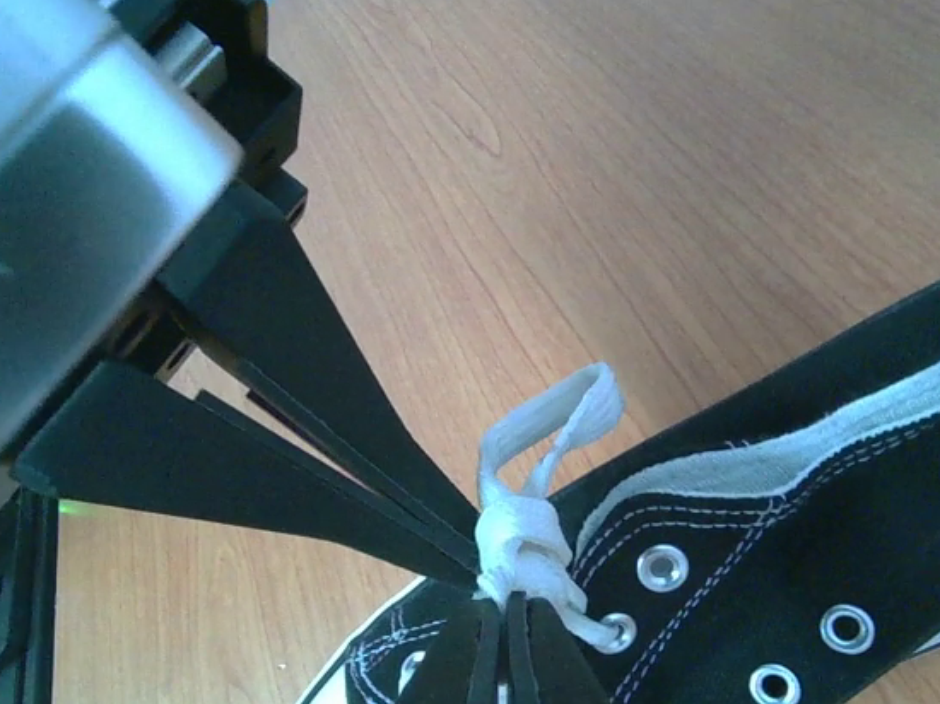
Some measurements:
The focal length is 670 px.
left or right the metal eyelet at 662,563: Right
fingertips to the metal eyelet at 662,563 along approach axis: 0.03m
